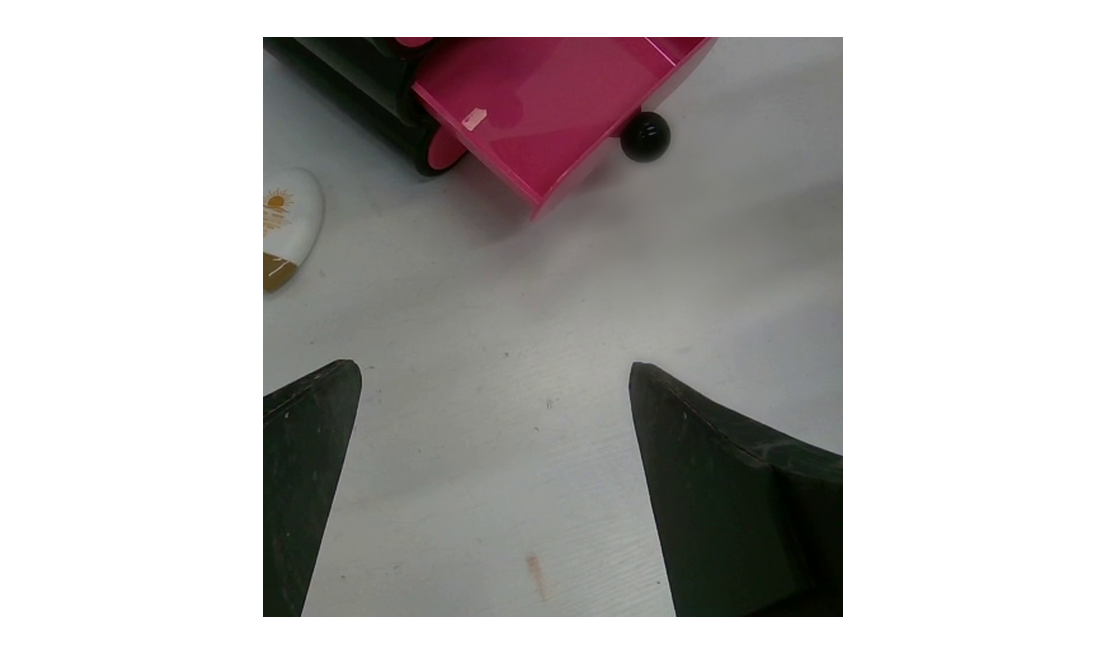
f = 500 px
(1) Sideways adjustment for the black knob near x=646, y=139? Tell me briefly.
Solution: 8.7 cm to the right, approximately.
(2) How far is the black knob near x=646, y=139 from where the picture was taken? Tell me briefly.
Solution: About 30.1 cm.
